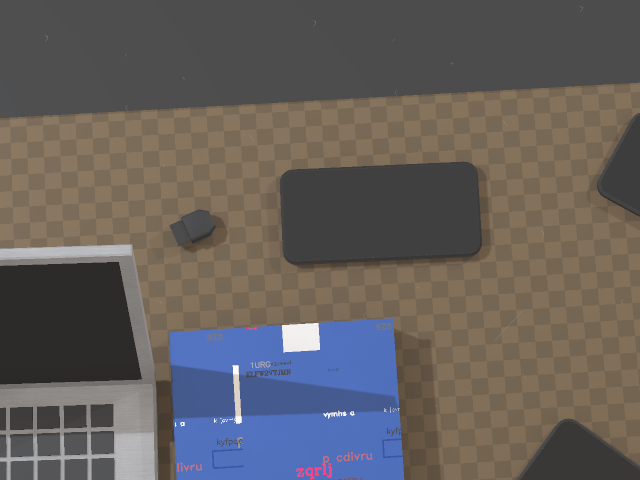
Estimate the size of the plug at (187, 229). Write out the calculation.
Actual size ≈ 3.0 cm
Endpoints: (174, 236), (212, 219)
Apparent size = sqrt((212 - 174)^2 + (236 - 219)^2) = 42 px
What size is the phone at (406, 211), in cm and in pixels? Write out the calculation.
Actual size ≈ 14.3 cm
Endpoints: (281, 217), (479, 208)
Apparent size = sqrt((479 - 281)^2 + (217 - 208)^2) = 198 px
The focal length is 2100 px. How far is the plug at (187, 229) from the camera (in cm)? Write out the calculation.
Depth = focal length * actual size / apparent size = 2100 * 3.0 / 42 = 150.0 cm
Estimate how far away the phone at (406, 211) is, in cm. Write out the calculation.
Depth = focal length * actual size / apparent size = 2100 * 14.3 / 198 = 151.7 cm
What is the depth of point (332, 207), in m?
1.518
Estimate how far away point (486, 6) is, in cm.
241.6
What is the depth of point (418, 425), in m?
1.499
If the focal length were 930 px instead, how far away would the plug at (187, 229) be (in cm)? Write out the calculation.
Depth = focal length * actual size / apparent size = 930 * 3.0 / 42 = 66.4 cm
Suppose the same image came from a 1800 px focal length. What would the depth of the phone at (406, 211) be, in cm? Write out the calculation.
Depth = focal length * actual size / apparent size = 1800 * 14.3 / 198 = 130.0 cm
